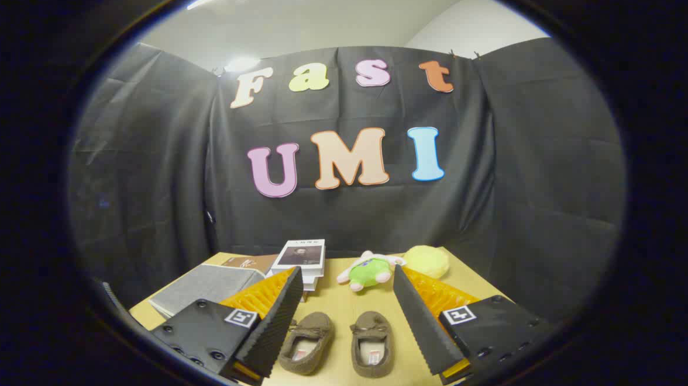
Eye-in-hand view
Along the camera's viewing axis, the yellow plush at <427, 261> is 55.2 centimetres out.
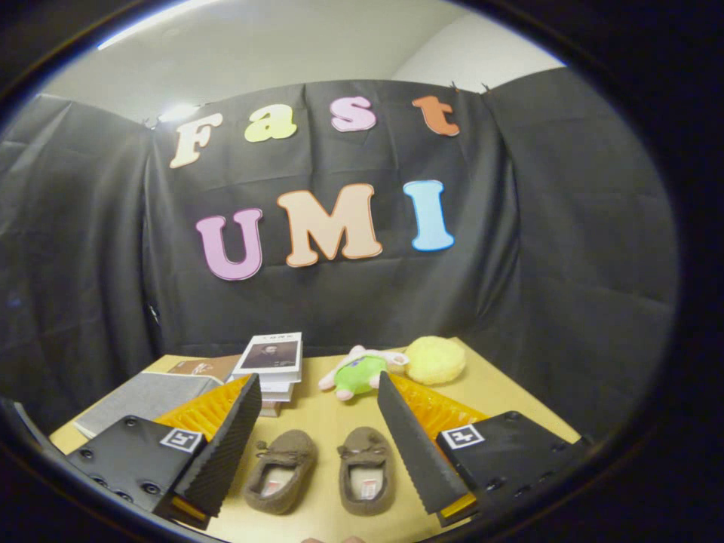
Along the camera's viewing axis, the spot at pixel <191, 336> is 92.2 centimetres out.
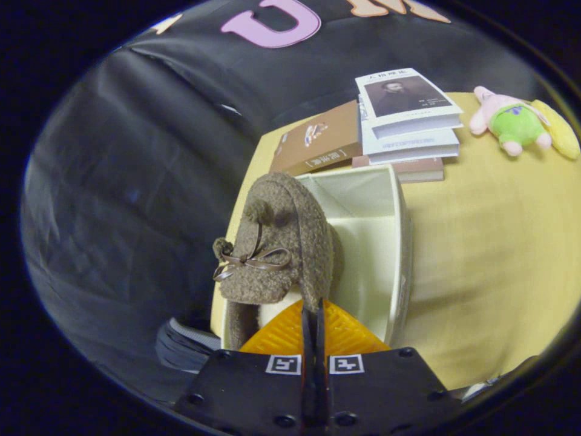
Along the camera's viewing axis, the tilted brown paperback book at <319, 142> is 41.6 centimetres out.
